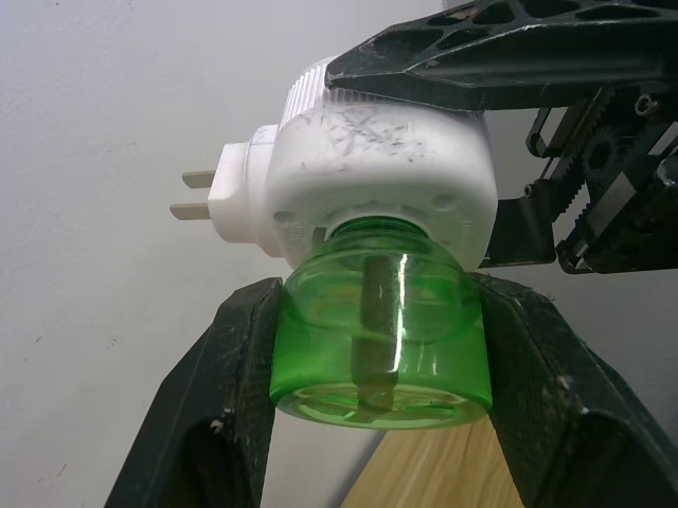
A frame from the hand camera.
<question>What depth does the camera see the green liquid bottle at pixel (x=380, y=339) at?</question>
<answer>That's 6.9 cm.</answer>
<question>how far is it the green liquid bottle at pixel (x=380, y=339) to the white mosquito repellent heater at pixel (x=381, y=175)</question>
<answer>~3.1 cm</answer>
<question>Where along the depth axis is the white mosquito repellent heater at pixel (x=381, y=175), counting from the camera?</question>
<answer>Depth: 8.0 cm.</answer>
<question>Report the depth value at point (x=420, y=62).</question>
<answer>I'd say 8.0 cm.</answer>
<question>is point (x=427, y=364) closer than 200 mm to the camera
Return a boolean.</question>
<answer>True</answer>
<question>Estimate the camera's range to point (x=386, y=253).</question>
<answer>Roughly 7.5 cm from the viewpoint.</answer>
